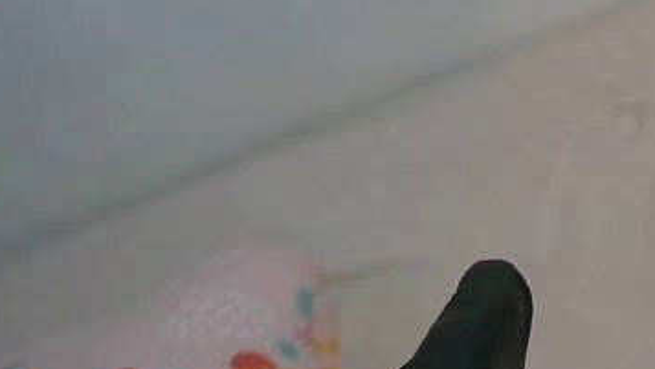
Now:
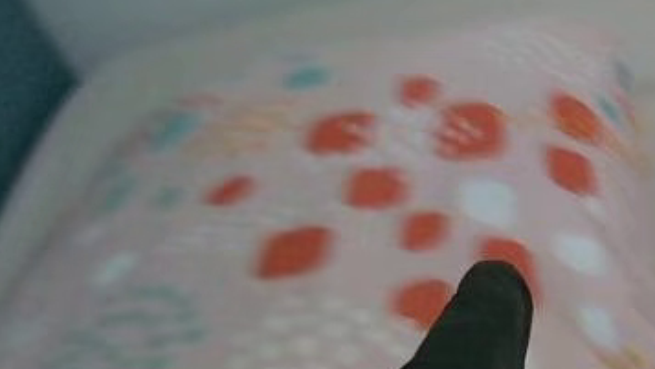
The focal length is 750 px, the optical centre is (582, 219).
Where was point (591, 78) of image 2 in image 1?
[271, 323]
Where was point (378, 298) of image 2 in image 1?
out of view
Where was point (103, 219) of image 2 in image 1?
out of view
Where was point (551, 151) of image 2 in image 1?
out of view
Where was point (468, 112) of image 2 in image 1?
out of view
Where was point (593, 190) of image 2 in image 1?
out of view
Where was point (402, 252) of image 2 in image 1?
out of view
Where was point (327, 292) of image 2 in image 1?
out of view
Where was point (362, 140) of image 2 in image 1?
out of view
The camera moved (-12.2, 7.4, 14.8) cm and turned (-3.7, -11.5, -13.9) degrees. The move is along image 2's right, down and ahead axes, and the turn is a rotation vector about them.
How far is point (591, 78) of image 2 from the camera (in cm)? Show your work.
In image 1: (271, 323)
Lens distortion: small
With the camera's turn undone = (271, 323) rotated by (3.7, 11.5, 13.9) degrees = (427, 214)
Disparity in x = 427 - 591 = -164 px
Pixels from centre = 427 - 582 = -155 px
Depth = (focal length * move right - pixels from centre * move ahead) / disparity = (750 * (-12.2) - (-155) * 14.8) / (-164) = (-9150 - (-2294)) / (-164) = -6856 / (-164) = 41.8 cm
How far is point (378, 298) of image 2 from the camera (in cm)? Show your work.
In image 1: out of view, so can't triangulate
Depth: about 26.0 cm
